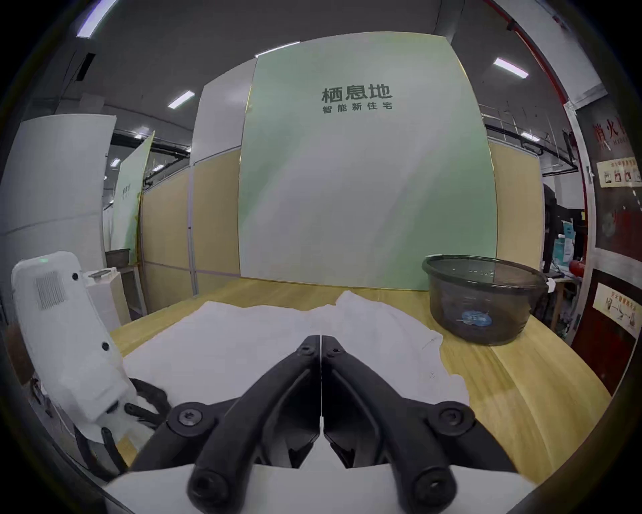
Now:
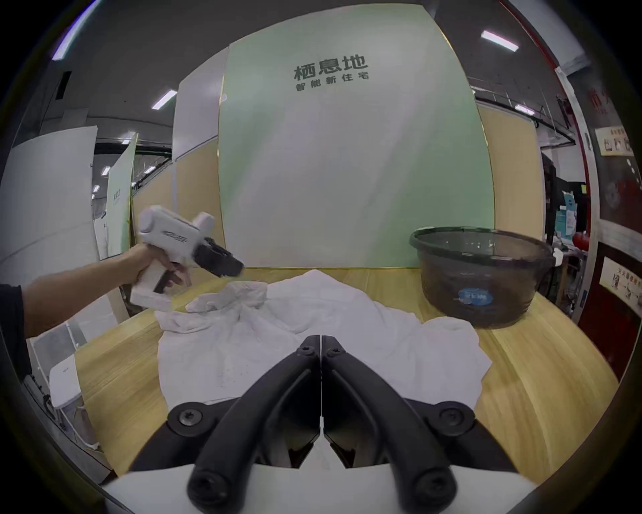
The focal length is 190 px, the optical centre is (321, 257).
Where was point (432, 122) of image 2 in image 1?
[446, 156]
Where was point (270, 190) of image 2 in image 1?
[290, 206]
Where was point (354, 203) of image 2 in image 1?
[369, 227]
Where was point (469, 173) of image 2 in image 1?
[476, 205]
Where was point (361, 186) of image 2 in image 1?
[377, 212]
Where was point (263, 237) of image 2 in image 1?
[278, 250]
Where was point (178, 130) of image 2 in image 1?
[198, 134]
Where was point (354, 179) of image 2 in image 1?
[371, 204]
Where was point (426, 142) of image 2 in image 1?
[439, 175]
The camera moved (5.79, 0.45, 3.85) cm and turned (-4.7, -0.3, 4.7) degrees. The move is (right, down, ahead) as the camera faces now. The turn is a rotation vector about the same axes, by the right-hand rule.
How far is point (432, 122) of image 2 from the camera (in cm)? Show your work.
In image 1: (446, 156)
Lens distortion: too large to triangulate
Depth ≈ 48.0 cm
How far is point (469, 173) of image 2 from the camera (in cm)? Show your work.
In image 1: (476, 205)
Lens distortion: too large to triangulate
Depth ≈ 48.3 cm
